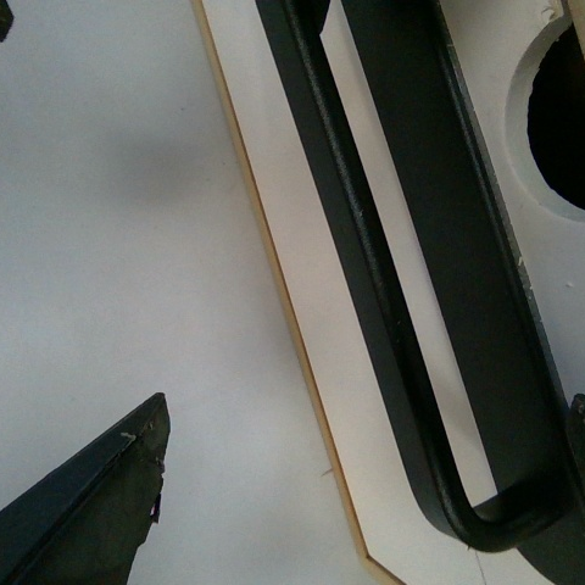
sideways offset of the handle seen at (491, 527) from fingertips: 3 cm to the right
